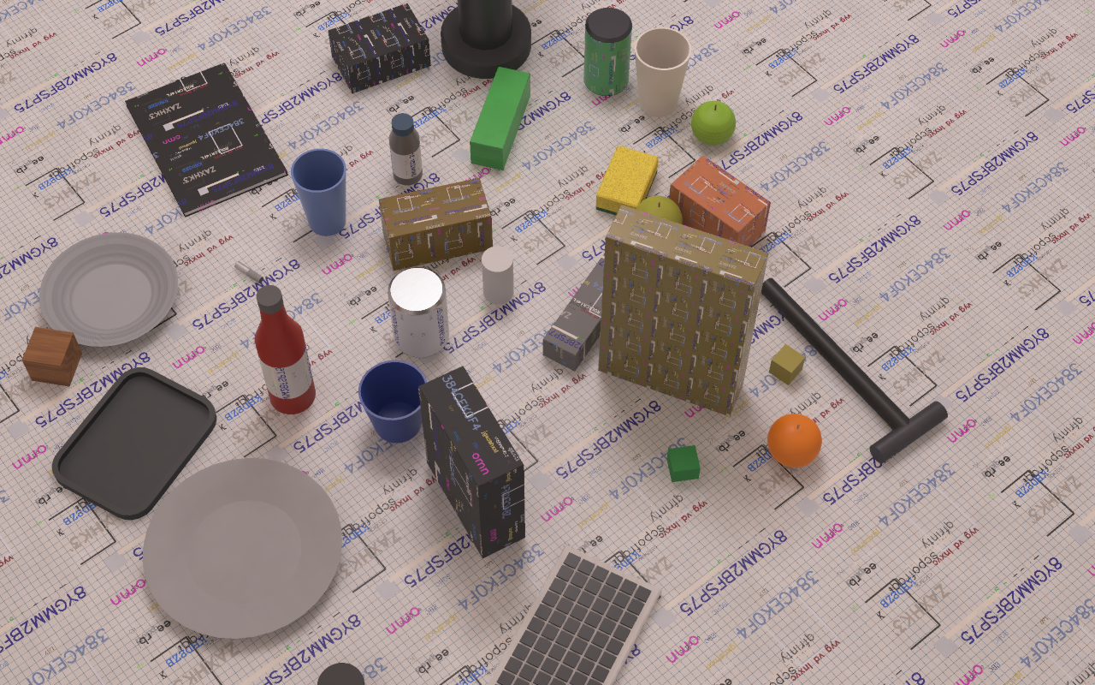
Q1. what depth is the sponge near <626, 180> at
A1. 7.8 ft.

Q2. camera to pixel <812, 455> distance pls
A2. 7.0 ft.

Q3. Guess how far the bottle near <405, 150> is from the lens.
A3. 7.7 ft.

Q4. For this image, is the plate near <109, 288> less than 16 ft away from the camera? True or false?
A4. True.

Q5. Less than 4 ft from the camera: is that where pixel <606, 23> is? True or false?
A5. False.

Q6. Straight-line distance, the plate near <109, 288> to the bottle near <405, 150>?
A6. 1.4 ft.

